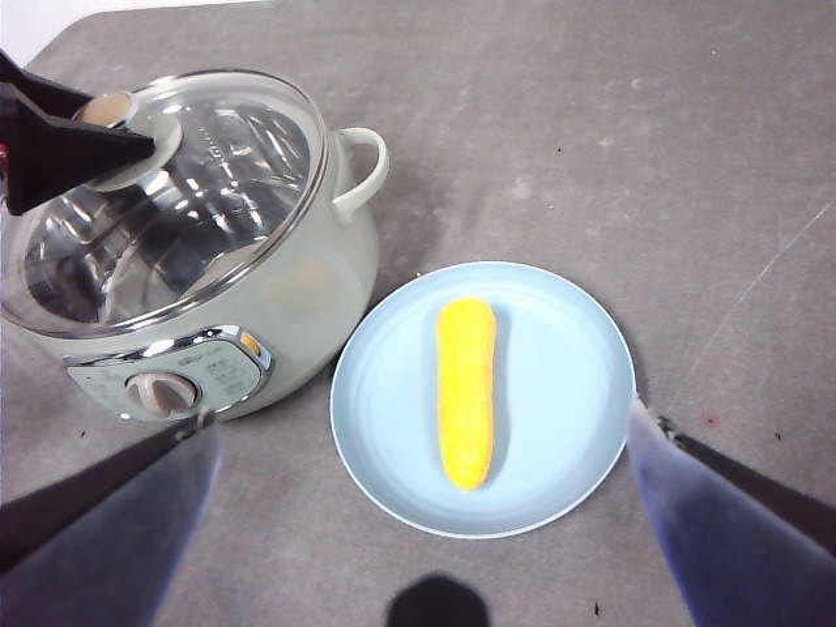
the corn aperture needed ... 35 mm.
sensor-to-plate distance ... 392 mm.
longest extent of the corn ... 130 mm.
